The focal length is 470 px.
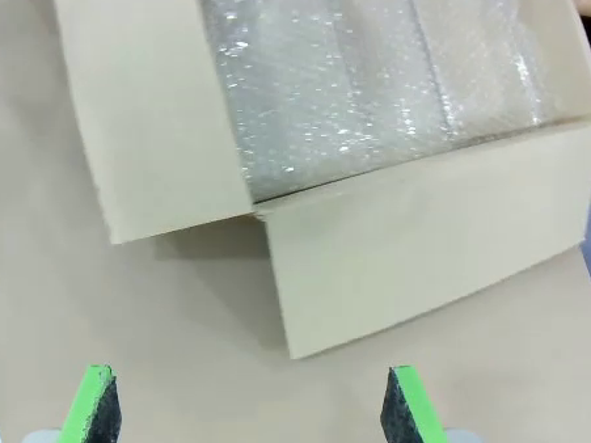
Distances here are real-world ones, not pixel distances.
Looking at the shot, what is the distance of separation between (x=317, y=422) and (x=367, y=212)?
184 millimetres

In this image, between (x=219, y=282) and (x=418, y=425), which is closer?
(x=418, y=425)

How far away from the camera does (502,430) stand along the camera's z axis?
391 mm

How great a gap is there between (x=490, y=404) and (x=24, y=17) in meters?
0.631

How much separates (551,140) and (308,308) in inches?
10.08

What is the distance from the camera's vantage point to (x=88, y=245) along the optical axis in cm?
38.4

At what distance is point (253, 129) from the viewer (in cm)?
34.6

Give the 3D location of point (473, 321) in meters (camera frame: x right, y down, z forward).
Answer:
(0.168, 0.090, 0.414)

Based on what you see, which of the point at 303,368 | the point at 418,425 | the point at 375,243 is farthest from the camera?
the point at 303,368

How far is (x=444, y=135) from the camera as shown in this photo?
393 mm

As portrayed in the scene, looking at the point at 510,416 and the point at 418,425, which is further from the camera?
the point at 510,416

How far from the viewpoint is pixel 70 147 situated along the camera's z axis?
1.324 feet

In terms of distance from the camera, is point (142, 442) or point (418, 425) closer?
point (418, 425)

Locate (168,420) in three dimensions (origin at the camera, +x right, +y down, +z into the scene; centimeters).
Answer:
(-10.4, 16.4, 35.7)

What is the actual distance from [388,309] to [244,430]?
0.155m

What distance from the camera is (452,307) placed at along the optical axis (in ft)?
1.363

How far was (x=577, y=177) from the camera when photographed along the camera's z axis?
0.396m

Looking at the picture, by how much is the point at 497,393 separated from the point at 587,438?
140 mm

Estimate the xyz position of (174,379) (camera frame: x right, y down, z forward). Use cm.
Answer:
(-9.9, 13.0, 36.6)

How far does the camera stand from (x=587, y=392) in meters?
0.413

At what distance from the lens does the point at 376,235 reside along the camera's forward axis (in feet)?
1.076

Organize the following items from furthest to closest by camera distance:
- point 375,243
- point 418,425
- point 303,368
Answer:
point 303,368, point 375,243, point 418,425

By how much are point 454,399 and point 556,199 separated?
0.674 ft
